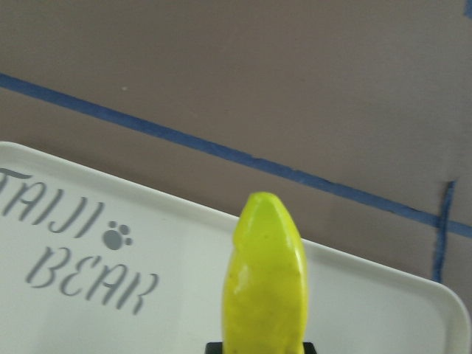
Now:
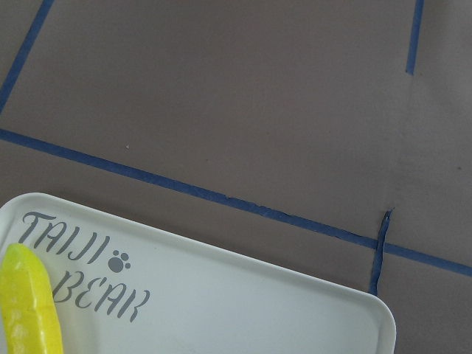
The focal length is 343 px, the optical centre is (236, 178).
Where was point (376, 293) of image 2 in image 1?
[441, 281]
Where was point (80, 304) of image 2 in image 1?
[65, 291]
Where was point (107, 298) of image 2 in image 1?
[102, 283]
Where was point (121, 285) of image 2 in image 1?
[120, 267]
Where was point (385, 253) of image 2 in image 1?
[449, 232]
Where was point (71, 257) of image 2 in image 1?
[53, 229]
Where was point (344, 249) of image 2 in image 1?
[399, 226]
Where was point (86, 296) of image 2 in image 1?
[74, 280]
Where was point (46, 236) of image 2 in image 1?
[19, 200]
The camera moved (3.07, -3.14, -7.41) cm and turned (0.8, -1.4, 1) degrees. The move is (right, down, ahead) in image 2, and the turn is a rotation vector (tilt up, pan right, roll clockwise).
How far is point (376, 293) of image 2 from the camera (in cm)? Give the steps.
Match in image 1: (441, 281)
Lens distortion: small
Corrected for the turn = (441, 281) rotated by (-0.8, 1.4, -1) degrees = (455, 284)
Parallax in x = 455 − 376 = 79 px
Pixels from centre = 455 − 236 = 219 px
Depth = (focal length × move right − pixels from centre × move ahead) / parallax = (343 × 3.07 − 219 × (-7.41)) / 79 = (1053.01 − (-1622.79)) / 79 = 2675.8 / 79 = 33.9 cm
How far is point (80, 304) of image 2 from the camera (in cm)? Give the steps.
Match in image 1: (65, 291)
Lens distortion: small
Corrected for the turn = (65, 291) rotated by (-0.8, 1.4, -1) degrees = (77, 298)
Parallax in y = 298 − 304 = -6 px, too small to triangulate
Depth by eye ≈ 30.2 cm
